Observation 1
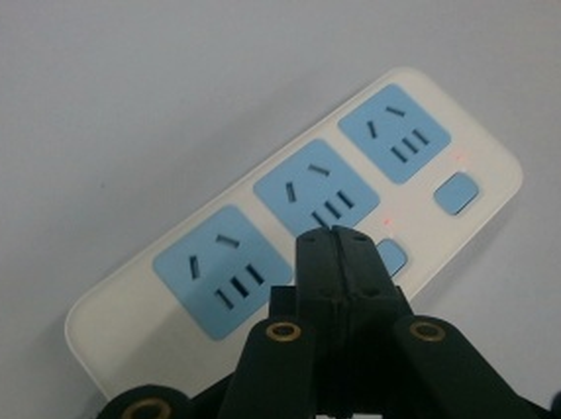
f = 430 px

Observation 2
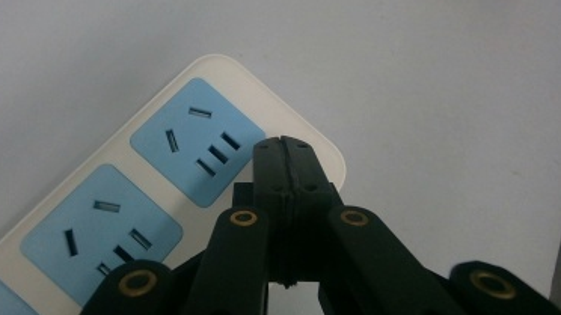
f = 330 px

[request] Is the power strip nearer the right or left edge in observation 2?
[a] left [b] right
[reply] [a]
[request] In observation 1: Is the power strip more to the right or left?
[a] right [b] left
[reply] [a]
